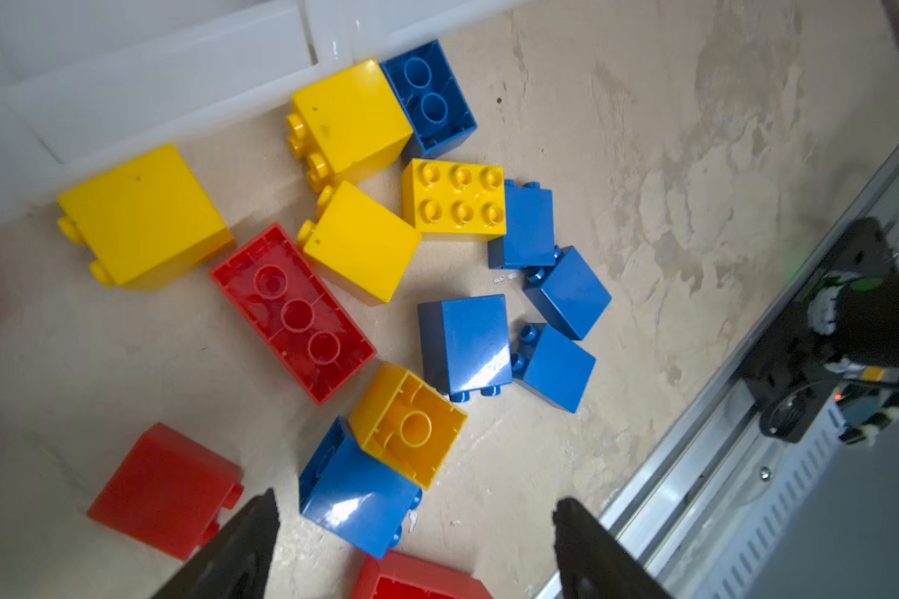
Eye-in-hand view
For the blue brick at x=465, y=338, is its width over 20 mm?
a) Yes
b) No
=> a) Yes
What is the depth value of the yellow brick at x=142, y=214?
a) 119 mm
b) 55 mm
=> a) 119 mm
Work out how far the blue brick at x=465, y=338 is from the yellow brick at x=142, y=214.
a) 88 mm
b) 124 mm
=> b) 124 mm
